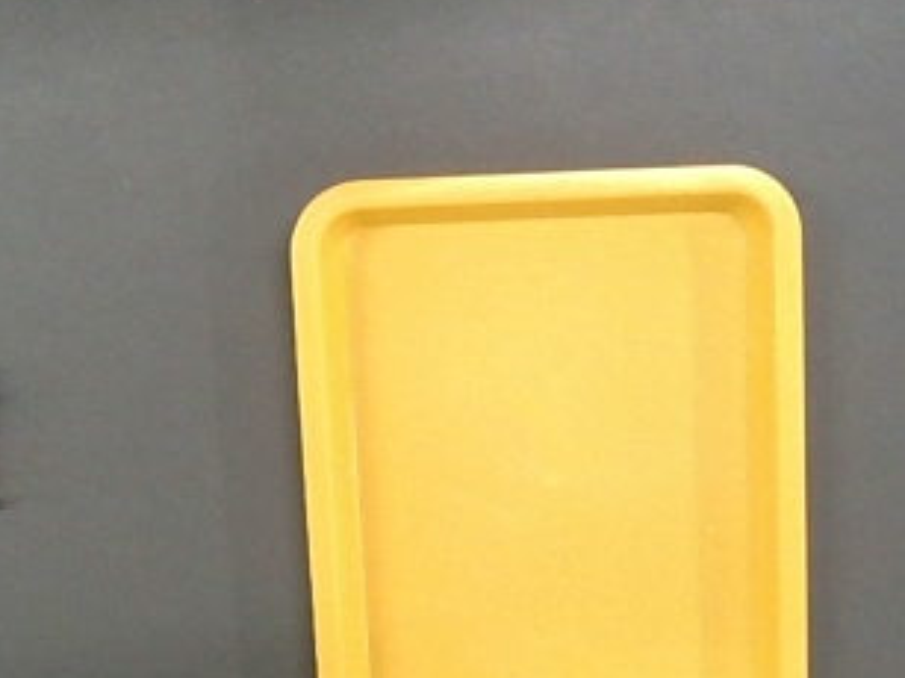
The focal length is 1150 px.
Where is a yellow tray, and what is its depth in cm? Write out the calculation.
Position in the image: (552, 364)
Endpoints: (308, 491), (803, 469)
Size in the image = sqrt((803 - 308)**2 + (491 - 469)**2) = 495 px
Physical size ~ 26.4 cm
Distance from the camera = focal length * physical size / size in the image = 1150 * 26.4 / 495 = 61.3 cm
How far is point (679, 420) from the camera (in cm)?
62.9
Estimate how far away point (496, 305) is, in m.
0.621
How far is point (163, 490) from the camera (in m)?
0.634
